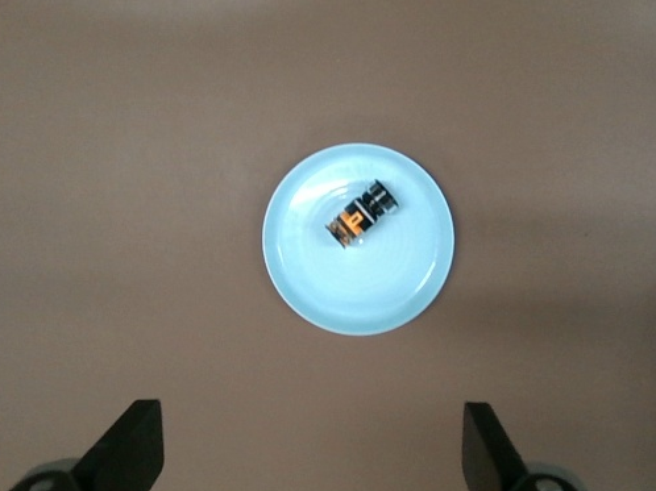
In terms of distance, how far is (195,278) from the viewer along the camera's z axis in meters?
0.54

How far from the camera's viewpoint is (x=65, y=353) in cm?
56.5

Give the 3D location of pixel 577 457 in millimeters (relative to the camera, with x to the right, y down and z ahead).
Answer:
(252, 214, 506)

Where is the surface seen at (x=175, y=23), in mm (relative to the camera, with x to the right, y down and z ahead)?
(-155, -226, 518)

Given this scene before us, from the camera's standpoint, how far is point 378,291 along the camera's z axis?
20.11 inches

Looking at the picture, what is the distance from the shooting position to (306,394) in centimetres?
53.5

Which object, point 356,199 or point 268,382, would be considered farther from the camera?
point 268,382

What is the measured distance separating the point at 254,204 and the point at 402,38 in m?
0.22

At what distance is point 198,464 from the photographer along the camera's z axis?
0.56 m

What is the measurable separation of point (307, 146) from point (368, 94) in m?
0.08

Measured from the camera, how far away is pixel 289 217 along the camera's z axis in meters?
0.51

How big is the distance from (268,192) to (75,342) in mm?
269

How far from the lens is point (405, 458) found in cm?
52.8

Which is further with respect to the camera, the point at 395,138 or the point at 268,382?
the point at 268,382

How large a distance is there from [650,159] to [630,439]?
276 mm

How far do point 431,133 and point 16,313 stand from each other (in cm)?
48.5

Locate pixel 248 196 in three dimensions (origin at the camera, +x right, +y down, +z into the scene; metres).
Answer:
(-0.081, -0.050, 0.524)

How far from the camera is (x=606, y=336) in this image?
49.2cm

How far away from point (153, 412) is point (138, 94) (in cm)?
45.6

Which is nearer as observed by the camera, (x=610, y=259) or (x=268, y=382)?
(x=610, y=259)

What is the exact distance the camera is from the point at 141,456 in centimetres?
13.9
